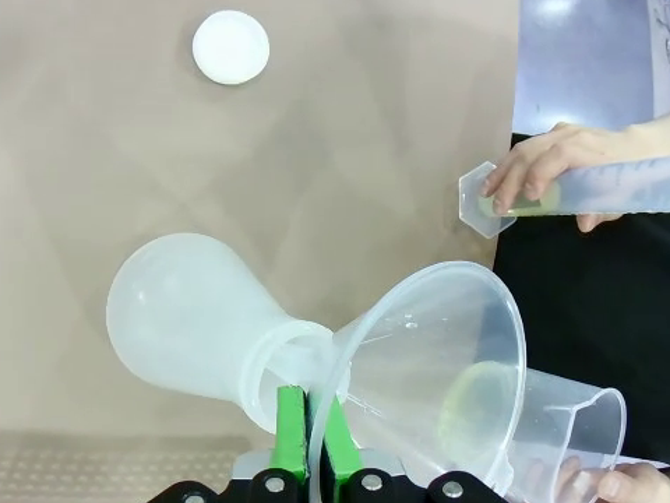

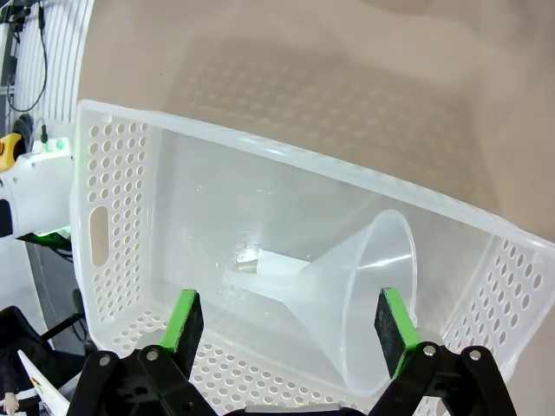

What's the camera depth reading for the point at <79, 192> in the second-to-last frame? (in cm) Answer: 28.9 cm
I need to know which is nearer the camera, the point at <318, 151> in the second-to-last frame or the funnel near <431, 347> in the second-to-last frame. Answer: The funnel near <431, 347> in the second-to-last frame
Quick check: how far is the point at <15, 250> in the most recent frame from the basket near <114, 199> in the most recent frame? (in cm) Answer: 264.3 cm
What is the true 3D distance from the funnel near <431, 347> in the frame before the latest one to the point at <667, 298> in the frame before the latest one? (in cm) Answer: 34.4 cm
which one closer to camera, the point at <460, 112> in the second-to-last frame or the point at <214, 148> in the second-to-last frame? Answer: The point at <214, 148> in the second-to-last frame
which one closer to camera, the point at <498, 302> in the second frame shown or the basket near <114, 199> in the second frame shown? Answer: The point at <498, 302> in the second frame shown
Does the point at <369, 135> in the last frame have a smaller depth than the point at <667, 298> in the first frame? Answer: Yes
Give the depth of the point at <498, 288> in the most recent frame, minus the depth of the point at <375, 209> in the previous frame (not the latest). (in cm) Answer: -26.8 cm
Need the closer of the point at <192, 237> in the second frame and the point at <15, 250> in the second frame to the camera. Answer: The point at <192, 237> in the second frame
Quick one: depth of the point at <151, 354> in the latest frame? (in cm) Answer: 9.1 cm
